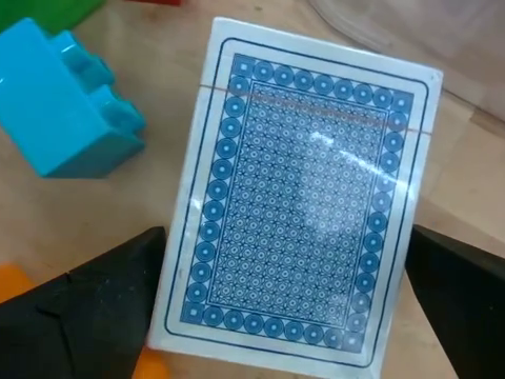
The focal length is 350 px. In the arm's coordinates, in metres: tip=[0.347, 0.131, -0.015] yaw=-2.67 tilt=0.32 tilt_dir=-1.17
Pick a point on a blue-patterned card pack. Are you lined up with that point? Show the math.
Blue-patterned card pack: pixel (300, 200)
Where the gripper would land: (294, 246)
Gap right in the image ≈ -0.001 m
Gap up in the image ≈ 0.016 m
Image right, in the arm's axes = (cos(yaw), sin(yaw)) = (cos(-2.67), sin(-2.67)) = (-0.891, -0.454)
Image up, in the arm's axes = (-sin(yaw), cos(yaw)) = (0.454, -0.891)
Move = gap right · image right + gap up · image up = -0.001 · (-0.891, -0.454) + 0.016 · (0.454, -0.891) = (0.008, -0.014) m
Target = tip + move = (0.347, 0.131) + (0.008, -0.014) = (0.355, 0.117) m
Length of the move = √(0.008² + (-0.014)²) = 0.016 m
Lined up (within 0.02 m)? 0.016 < 0.02, so yes
